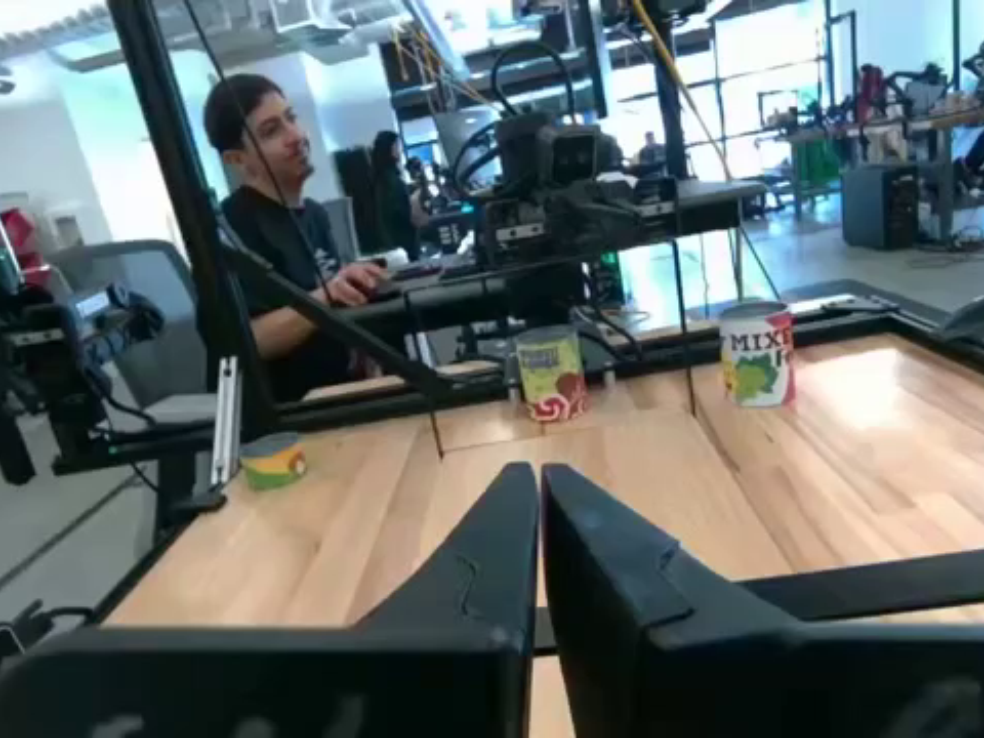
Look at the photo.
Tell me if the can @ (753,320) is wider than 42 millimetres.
yes
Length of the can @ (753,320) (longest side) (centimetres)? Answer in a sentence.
Along its longest axis, the can @ (753,320) measures 9.5 centimetres.
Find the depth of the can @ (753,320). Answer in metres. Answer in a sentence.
The range from the camera to the can @ (753,320) is 0.589 metres.
